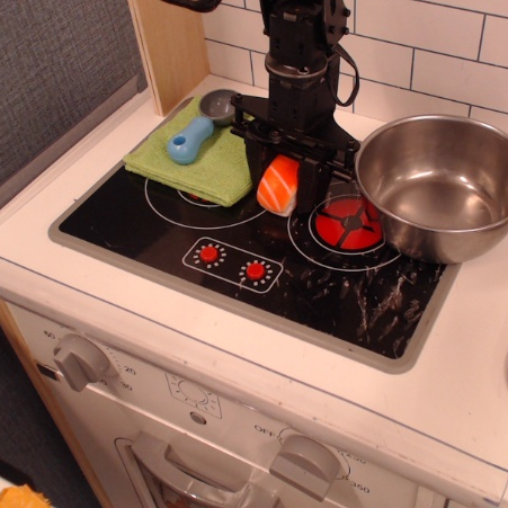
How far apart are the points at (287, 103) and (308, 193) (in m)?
0.066
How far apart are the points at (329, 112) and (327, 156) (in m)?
0.037
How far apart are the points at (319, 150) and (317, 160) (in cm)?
0.8
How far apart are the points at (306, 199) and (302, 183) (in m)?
0.014
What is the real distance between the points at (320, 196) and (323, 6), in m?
0.150
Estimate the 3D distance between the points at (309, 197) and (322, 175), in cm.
2.1
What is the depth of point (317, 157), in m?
0.462
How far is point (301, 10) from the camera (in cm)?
41.3
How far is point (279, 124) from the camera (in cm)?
45.9
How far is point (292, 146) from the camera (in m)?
0.475
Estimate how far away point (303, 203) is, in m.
0.486
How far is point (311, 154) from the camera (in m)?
0.463
